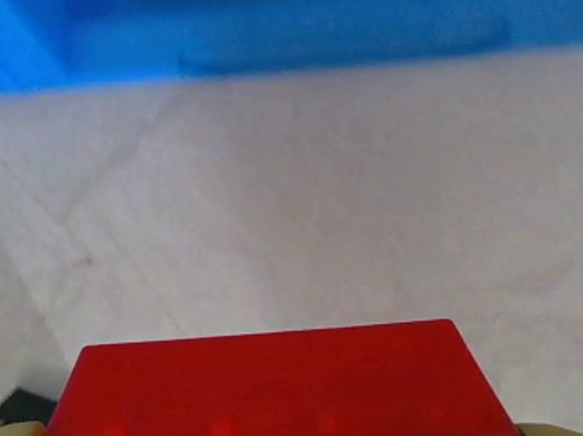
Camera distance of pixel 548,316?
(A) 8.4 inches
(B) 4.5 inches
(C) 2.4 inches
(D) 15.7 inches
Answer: (A) 8.4 inches
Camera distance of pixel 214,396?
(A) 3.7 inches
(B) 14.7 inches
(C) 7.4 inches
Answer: (A) 3.7 inches
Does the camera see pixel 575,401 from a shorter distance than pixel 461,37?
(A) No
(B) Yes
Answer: (A) No
